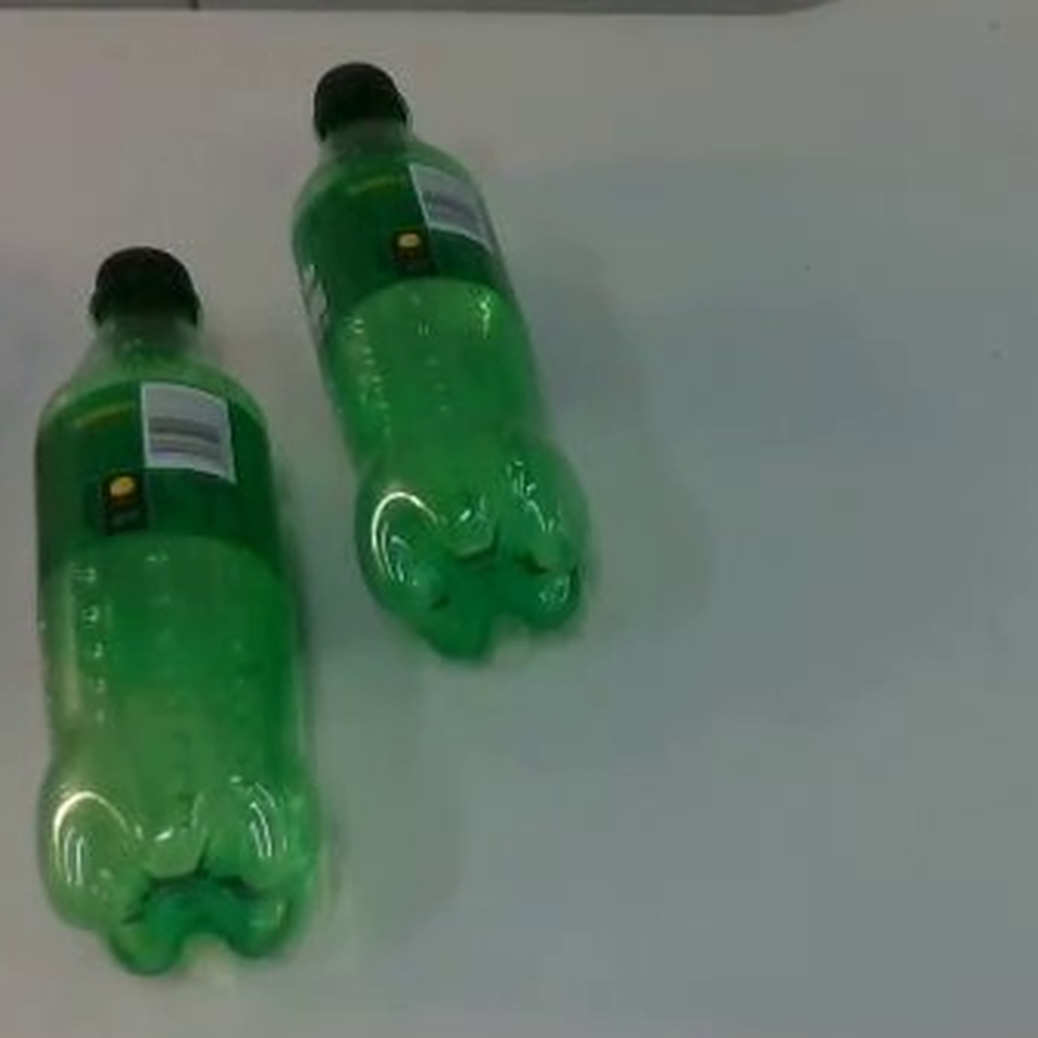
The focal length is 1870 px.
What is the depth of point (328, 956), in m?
0.46
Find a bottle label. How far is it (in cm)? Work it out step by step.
Pixel: (140, 457)
Edges: (37, 480), (268, 471)
Span in pixels = sqrt((268 - 37)**2 + (480 - 471)**2) = 231 px
Actual span ~ 5.8 cm
Distance = focal length * actual span / span in pixels = 1870 * 5.8 / 231 = 47.0 cm
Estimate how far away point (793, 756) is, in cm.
49.1
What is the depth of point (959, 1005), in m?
0.44
